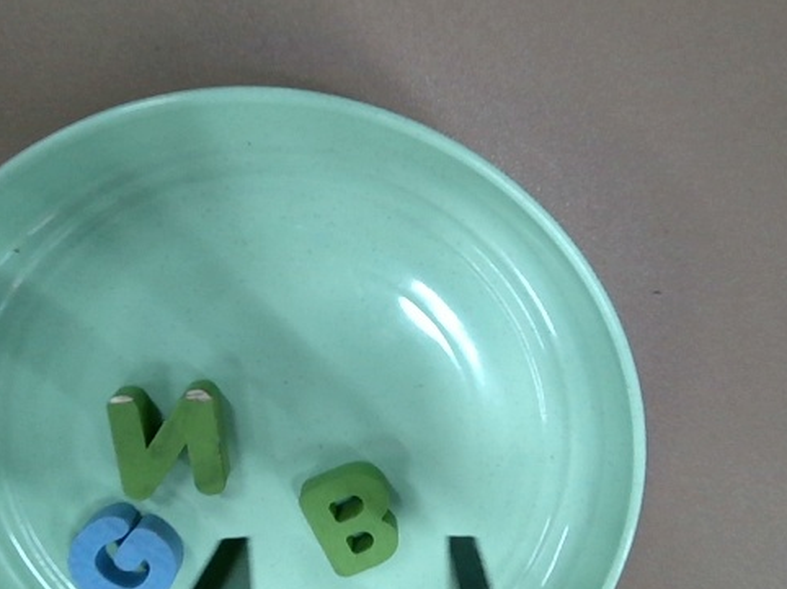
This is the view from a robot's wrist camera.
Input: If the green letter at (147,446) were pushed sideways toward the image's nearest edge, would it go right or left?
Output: left
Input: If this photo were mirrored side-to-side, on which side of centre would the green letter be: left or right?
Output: right
